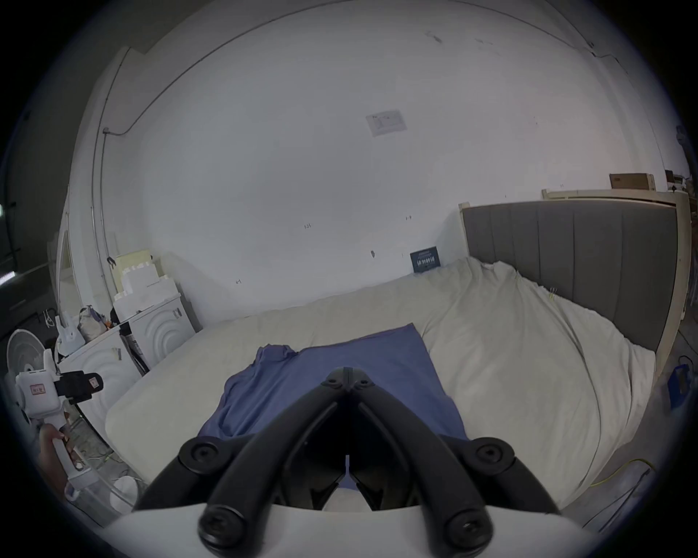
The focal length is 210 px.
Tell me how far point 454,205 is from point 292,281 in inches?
45.31

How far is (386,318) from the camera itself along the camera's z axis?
75.0cm

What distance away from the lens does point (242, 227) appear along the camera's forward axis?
4.156 ft

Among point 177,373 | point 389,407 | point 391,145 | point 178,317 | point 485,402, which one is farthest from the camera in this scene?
point 178,317

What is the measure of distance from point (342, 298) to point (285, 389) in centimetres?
70.3

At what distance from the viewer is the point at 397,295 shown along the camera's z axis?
93.8 centimetres

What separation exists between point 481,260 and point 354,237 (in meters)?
0.736

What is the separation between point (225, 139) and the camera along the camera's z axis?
1104mm

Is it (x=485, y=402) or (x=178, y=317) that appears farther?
(x=178, y=317)

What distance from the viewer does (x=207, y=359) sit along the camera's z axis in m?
0.792

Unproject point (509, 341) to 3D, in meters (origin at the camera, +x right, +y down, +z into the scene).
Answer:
(0.388, 0.150, 0.389)

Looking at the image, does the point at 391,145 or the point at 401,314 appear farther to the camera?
the point at 391,145

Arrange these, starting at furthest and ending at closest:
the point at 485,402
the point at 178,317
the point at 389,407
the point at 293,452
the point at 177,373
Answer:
the point at 178,317, the point at 177,373, the point at 485,402, the point at 389,407, the point at 293,452

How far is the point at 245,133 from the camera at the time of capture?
109.0 centimetres

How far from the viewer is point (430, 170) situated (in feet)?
3.574

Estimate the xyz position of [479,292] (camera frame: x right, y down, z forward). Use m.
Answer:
(0.462, 0.046, 0.641)

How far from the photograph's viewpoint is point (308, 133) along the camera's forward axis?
1081 mm

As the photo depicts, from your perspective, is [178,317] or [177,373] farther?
[178,317]

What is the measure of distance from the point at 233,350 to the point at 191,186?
1330 millimetres

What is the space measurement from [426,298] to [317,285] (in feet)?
2.439

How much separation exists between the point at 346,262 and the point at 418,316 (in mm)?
693

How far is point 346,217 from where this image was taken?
1205 mm

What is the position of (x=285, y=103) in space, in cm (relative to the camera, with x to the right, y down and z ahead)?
(-43.1, -119.5, 102.4)
